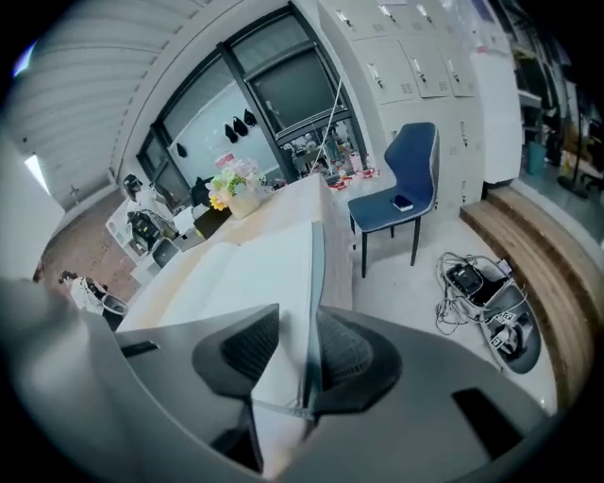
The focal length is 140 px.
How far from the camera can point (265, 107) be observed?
1.297 meters

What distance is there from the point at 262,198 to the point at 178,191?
275.1cm

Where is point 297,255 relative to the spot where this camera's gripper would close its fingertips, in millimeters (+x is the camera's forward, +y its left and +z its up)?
(70, -5, 31)

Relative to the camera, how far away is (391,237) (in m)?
1.106

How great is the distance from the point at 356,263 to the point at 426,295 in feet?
1.757

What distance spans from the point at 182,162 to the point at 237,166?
2459 mm

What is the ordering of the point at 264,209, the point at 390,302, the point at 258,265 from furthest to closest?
the point at 390,302, the point at 264,209, the point at 258,265

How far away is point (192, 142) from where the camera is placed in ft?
5.255

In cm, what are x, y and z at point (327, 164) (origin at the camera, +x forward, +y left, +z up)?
(169.4, -37.2, 94.1)

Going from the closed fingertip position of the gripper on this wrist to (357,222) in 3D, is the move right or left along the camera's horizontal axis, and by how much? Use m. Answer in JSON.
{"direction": "right", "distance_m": 0.330}

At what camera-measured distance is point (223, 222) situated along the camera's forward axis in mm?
562

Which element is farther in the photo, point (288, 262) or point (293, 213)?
point (293, 213)

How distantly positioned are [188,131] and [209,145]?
48.4 centimetres

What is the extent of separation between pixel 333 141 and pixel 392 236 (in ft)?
4.207

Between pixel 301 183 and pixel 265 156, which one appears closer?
pixel 301 183

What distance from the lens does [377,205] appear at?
78.3 cm

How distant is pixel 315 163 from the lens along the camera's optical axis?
67.57 inches

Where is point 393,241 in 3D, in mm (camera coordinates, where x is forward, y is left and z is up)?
(1057, -779, -34)

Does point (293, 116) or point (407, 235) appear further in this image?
point (293, 116)

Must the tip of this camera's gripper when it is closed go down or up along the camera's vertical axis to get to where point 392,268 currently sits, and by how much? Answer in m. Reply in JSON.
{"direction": "down", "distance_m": 0.163}

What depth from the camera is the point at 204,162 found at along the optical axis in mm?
1788

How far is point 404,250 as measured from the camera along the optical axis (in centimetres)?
94.3

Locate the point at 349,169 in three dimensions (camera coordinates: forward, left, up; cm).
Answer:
(165.4, -64.4, 87.1)

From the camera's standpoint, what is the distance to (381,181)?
104.2cm

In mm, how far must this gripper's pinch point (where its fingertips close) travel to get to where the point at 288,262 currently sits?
70

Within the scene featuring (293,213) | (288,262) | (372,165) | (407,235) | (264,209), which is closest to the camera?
(288,262)

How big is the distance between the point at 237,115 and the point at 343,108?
1.251 metres
